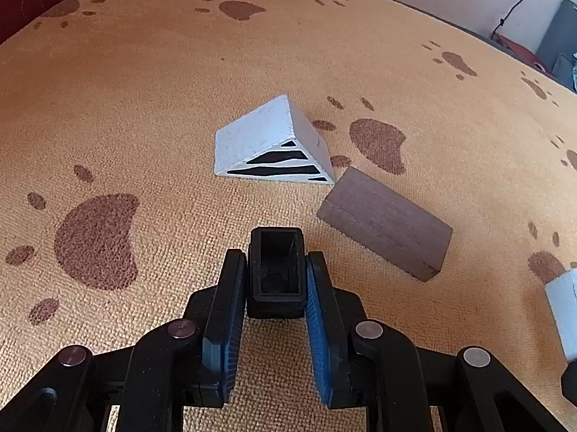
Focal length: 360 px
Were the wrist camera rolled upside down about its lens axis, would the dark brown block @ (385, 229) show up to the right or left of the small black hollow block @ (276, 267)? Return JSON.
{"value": "left"}
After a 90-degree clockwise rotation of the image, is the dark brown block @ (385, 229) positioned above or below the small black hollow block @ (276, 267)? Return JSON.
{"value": "below"}
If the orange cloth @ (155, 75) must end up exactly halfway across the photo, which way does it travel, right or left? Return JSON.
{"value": "right"}
